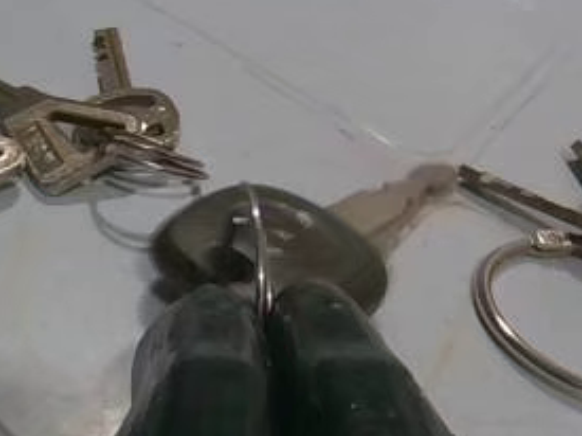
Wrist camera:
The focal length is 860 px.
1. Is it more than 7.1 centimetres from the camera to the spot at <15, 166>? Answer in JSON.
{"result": true}
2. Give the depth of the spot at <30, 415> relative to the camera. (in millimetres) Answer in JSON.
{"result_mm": 109}
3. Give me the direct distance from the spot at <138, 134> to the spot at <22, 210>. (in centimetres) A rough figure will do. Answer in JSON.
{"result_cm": 3}
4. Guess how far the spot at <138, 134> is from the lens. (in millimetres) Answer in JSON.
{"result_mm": 156}
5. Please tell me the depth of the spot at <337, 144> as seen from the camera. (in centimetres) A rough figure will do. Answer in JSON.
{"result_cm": 18}
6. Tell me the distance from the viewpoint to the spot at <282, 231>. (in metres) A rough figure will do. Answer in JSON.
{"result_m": 0.13}
